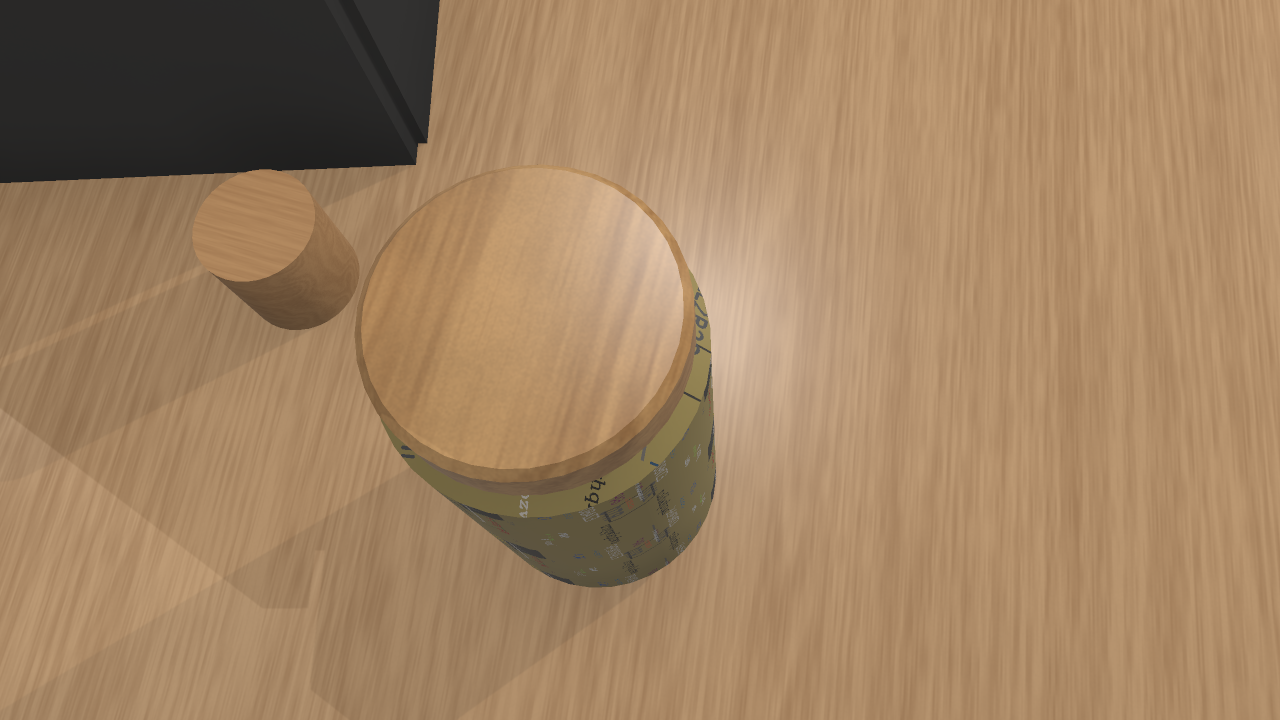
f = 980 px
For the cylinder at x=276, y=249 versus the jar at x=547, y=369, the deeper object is the cylinder.
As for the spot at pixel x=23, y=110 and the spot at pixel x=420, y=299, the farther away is the spot at pixel x=23, y=110.
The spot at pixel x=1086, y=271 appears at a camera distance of 32 centimeters.
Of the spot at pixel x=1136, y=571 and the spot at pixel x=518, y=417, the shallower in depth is the spot at pixel x=518, y=417.
